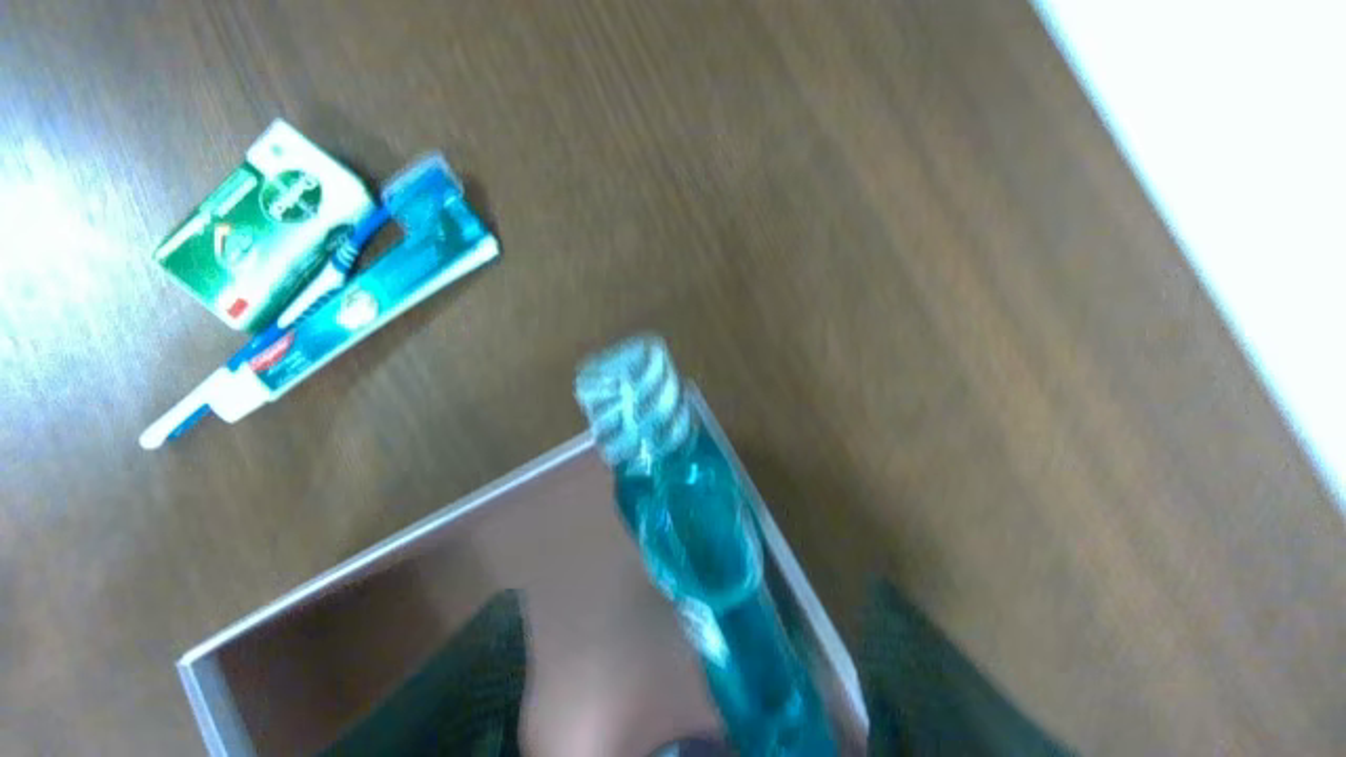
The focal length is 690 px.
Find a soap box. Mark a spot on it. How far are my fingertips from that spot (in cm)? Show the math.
Where the fingertips would meet: at (665, 627), depth ≈ 9.5 cm
Soap box: at (245, 251), depth ≈ 30.5 cm
Ahead = object depth − fingertip depth = 30.5 − 9.5 = 21.0 cm
Right of the fingertips ≈ -19.0 cm
Down from the fingertips ≈ -9.1 cm
Total distance = √(ahead² + right² + down²) = √(21.0² + (-19.0)² + (-9.1)²) = 29.7 cm
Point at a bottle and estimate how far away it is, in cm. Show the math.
Position in the image: (680, 493)
Edges: (655, 582), (758, 533)
Size in the image = √((758 − 655)² + (582 − 533)²) = 114 px
Physical size ≈ 3.7 cm
Distance = focal length × physical size / size in the image = 690 × 3.7 / 114 = 22.4 cm
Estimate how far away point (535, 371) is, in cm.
33.4
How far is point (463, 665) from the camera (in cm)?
7.1
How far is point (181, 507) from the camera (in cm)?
31.3
